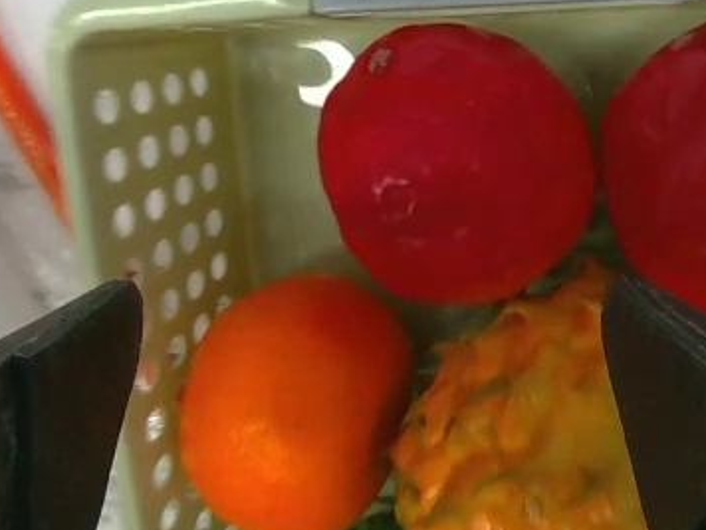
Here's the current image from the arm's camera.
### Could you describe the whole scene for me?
A pale green plastic basket with rows of round holes in its side holds several fruit-like items. Two are red and round, one is orange and round, and one is a bumpy yellow-orange object. Dark gripper fingers show at the left and right edges.

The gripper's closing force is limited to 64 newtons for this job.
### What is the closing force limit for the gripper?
The limit is 64 newtons.

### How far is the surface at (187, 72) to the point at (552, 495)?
about 149 mm

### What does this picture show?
It shows a close view into a pale green basket holding red, orange and bumpy yellow-orange fruit-like items, with dark gripper fingers on either side.

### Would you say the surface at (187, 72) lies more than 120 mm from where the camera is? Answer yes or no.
yes

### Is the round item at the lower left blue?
No, it's orange.

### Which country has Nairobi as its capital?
Kenya

